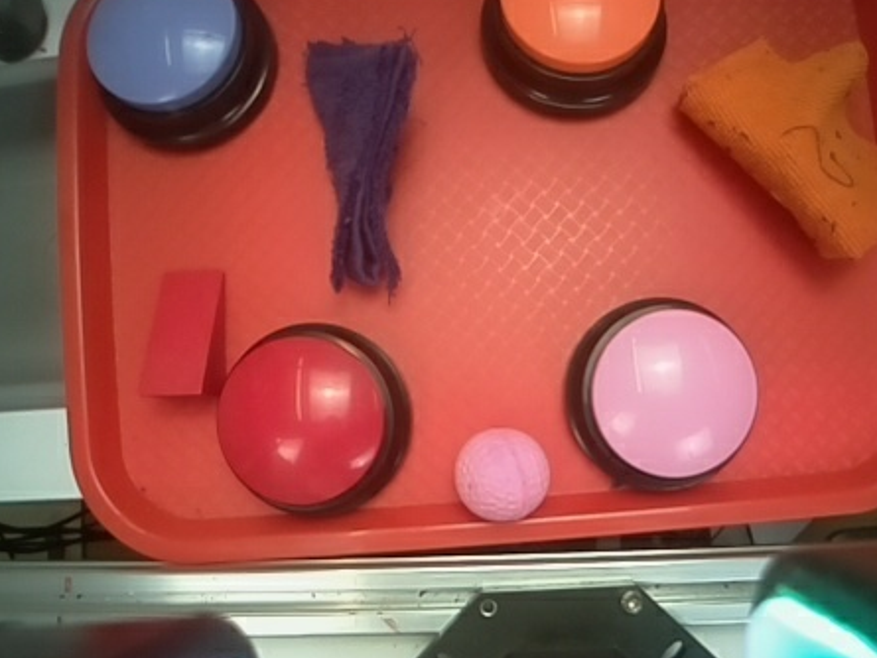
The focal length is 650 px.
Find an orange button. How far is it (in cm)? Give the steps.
Location: (578, 8)
Edges: (501, 6), (661, 6)
Size in pixels = 661 - 501 = 160 px
Real size ~ 6.8 cm
Depth = focal length * real size / size in pixels = 650 * 6.8 / 160 = 27.6 cm
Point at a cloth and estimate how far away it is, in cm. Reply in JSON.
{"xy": [799, 142], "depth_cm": 26.8}
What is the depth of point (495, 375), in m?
0.297
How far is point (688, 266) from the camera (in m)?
0.302
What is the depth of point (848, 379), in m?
0.303
